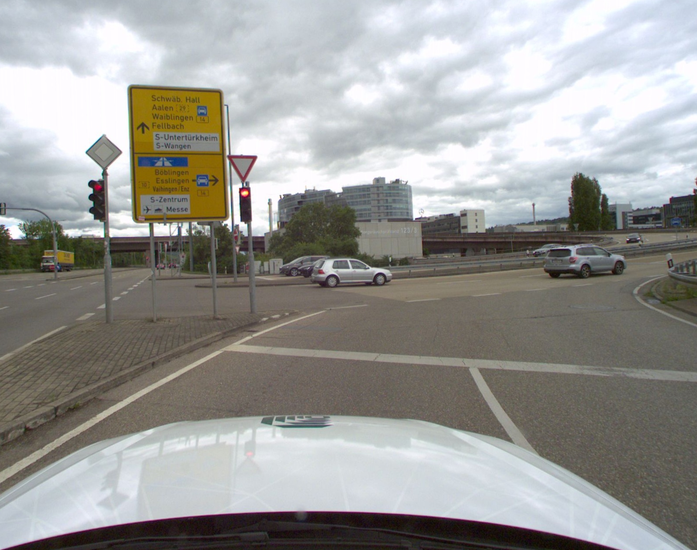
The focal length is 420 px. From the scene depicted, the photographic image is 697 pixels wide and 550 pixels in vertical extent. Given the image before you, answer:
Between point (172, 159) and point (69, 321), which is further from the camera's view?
point (69, 321)

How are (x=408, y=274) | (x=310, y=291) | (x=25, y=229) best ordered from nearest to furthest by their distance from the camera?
(x=310, y=291) < (x=408, y=274) < (x=25, y=229)

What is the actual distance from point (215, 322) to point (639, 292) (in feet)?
48.6

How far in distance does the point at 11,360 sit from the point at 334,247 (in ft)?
161

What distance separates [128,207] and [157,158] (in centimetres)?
136

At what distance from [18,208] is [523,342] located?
39.8 meters

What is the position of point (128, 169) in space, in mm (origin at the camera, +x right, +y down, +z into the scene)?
(-5198, -2452, 9183)

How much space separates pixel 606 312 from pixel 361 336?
6733 mm

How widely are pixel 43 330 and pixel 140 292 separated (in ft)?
39.3

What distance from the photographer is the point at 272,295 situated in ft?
57.6

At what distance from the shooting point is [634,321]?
32.5 feet

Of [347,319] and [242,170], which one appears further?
[242,170]

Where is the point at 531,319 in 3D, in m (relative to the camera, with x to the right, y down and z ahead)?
(3.95, 0.96, 10.08)

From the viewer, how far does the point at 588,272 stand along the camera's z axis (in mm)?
23250

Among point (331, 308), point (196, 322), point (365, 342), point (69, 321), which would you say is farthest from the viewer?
point (331, 308)

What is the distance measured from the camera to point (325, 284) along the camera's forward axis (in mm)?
20869

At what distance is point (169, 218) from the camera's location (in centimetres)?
954

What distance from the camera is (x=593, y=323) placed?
9.74 m

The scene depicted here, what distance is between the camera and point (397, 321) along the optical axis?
1004 centimetres

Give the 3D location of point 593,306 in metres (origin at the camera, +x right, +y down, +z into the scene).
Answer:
(6.58, 0.80, 12.75)

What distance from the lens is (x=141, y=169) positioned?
30.3 ft

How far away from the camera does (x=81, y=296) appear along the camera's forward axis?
17.4 meters

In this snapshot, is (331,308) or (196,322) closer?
(196,322)
